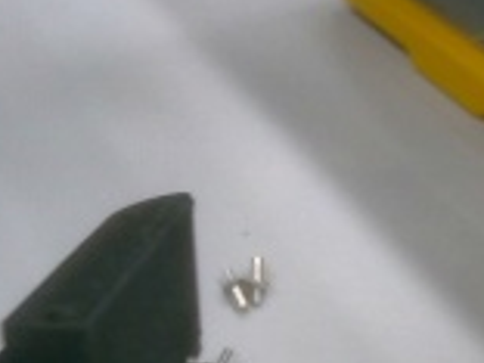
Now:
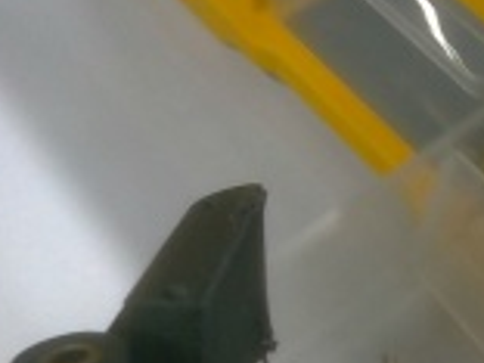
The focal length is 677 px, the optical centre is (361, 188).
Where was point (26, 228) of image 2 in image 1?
[325, 241]
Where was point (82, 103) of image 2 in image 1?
[360, 151]
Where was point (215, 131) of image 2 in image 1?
[480, 182]
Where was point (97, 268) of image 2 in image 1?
[395, 280]
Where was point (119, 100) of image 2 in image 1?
[392, 152]
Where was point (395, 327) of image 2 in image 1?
out of view
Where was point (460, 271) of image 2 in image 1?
out of view
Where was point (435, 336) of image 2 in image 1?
out of view
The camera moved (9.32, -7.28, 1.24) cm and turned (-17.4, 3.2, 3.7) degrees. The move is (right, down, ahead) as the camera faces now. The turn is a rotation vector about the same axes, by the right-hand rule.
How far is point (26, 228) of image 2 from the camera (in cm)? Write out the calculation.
Match in image 1: (325, 241)
Lens distortion: small
Without the rotation = (325, 241) rotated by (17.4, -3.2, -3.7) degrees = (282, 36)
Shift in x = 282 − 26 = 256 px
Pixels from centre = 282 − 361 = -79 px
Depth = (focal length × move right − pixels from centre × move ahead) / shift = (677 × 9.32 − (-79) × 1.24) / 256 = (6309.64 − (-97.96)) / 256 = 6407.6 / 256 = 25.0 cm
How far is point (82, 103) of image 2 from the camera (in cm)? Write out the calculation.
Match in image 1: (360, 151)
Lens distortion: small
Without the rotation = (360, 151) rotated by (17.4, -3.2, -3.7) degrees = (311, -64)
Shift in x = 311 − 82 = 229 px
Pixels from centre = 311 − 361 = -50 px
Depth = (focal length × move right − pixels from centre × move ahead) / shift = (677 × 9.32 − (-50) × 1.24) / 229 = (6309.64 − (-62)) / 229 = 6371.64 / 229 = 27.8 cm
